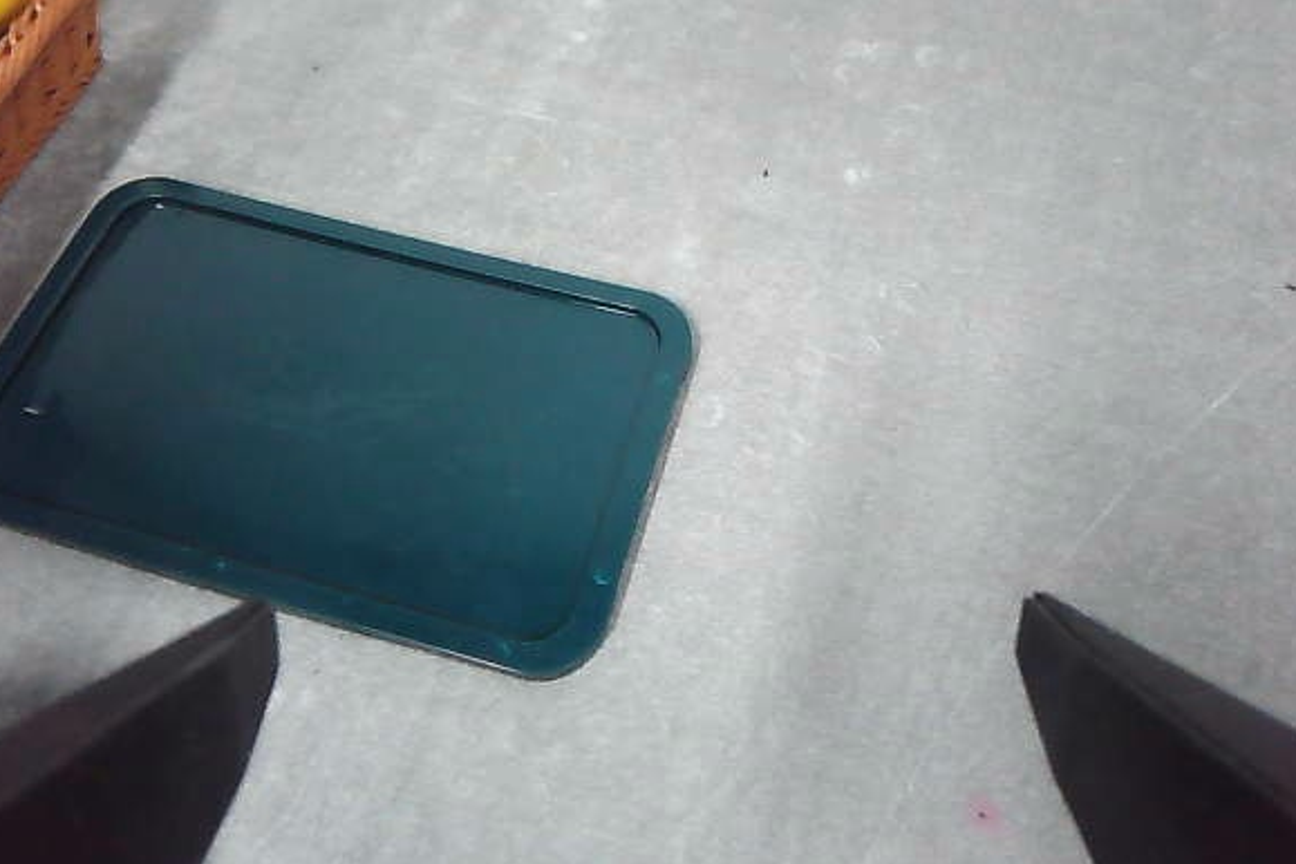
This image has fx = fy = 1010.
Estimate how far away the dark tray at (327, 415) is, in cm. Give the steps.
Physical span ≈ 27.3 cm
Opposite edges: (12, 325), (651, 503)
Apparent span = √((651 - 12)² + (503 - 325)²) = 663 px
Distance = focal length · physical span / apparent span = 1010 · 27.3 / 663 = 41.6 cm
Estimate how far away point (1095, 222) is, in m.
0.448
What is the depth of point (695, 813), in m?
0.330
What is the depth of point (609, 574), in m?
0.363
